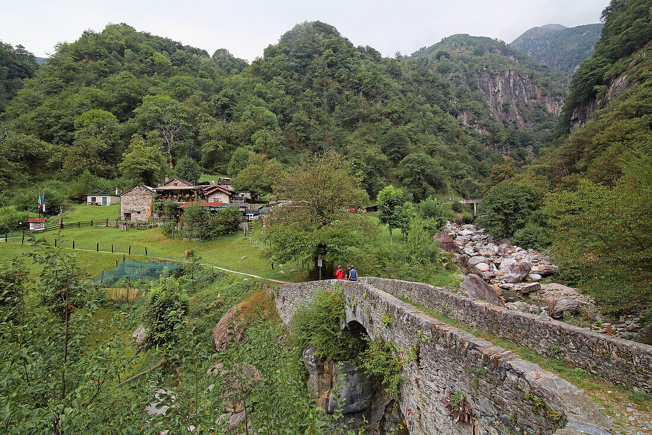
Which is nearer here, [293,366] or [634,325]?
[293,366]

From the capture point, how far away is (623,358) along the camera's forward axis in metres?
4.94

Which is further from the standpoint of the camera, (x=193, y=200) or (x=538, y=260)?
(x=193, y=200)

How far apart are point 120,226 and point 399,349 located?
3967cm

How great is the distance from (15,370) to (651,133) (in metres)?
44.0

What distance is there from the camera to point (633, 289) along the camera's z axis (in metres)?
11.3

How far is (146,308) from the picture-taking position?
16.1 meters

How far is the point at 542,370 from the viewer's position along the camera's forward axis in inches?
177

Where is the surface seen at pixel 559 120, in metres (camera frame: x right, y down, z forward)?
(67.11, -27.73, 77.12)

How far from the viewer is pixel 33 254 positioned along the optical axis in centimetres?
402

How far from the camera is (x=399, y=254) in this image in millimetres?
19781

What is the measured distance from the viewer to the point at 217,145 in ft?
215

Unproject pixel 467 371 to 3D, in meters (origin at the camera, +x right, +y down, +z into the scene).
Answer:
(2.91, 3.15, 5.51)

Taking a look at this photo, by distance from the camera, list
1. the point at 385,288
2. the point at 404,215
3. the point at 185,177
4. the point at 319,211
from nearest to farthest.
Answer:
the point at 385,288
the point at 319,211
the point at 404,215
the point at 185,177

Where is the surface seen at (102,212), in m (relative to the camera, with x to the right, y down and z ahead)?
(-33.68, -0.81, 40.56)

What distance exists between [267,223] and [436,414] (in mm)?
16096

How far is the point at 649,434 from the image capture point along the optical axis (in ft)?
12.1

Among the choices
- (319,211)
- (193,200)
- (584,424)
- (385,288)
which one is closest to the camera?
(584,424)

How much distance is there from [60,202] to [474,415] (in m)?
53.0

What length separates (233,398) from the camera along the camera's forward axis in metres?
5.32

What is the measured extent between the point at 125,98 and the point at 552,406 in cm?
9677

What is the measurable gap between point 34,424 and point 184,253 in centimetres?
2699

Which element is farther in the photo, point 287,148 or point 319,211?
point 287,148
